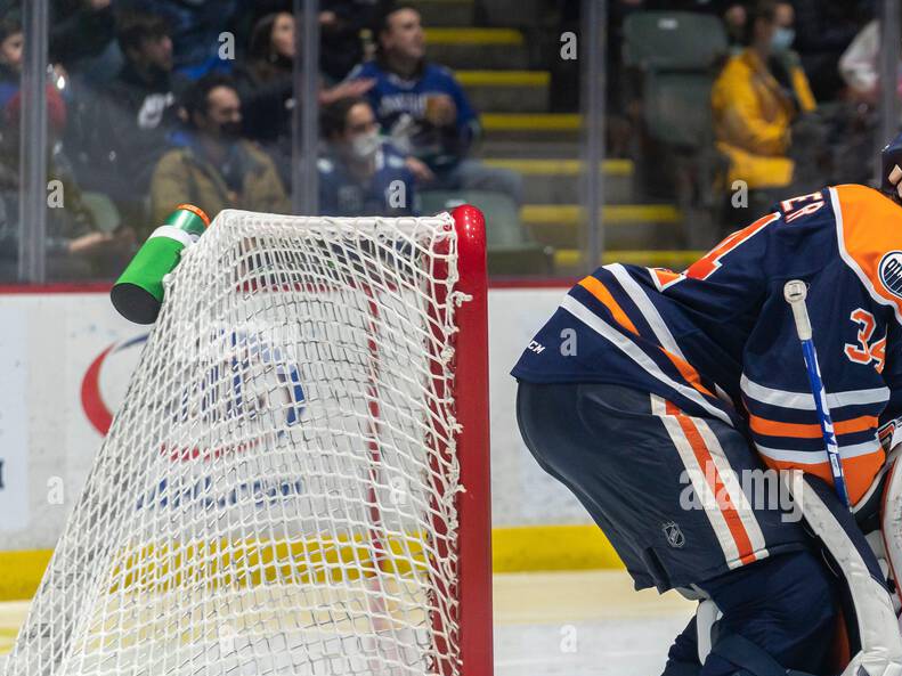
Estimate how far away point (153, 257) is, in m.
6.602
